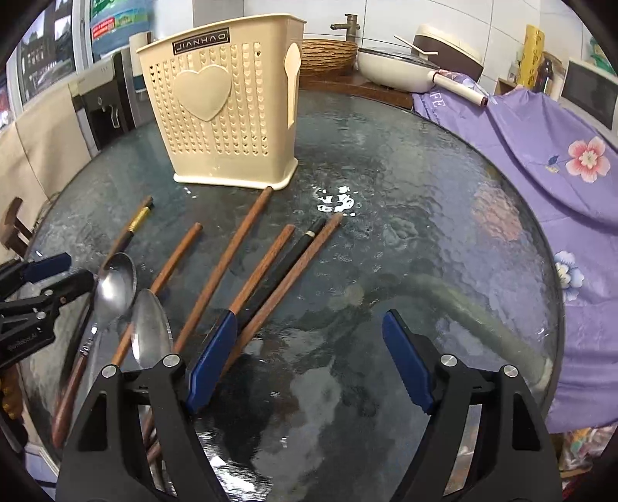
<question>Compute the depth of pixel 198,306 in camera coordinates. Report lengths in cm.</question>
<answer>It's roughly 12.7 centimetres from the lens.</answer>
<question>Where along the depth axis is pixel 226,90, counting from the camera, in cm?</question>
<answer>I'd estimate 14.4 centimetres.</answer>
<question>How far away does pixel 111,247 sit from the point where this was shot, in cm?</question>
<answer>Pixel 111,247 sits about 16.7 centimetres away.</answer>
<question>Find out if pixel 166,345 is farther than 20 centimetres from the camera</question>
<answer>No.</answer>
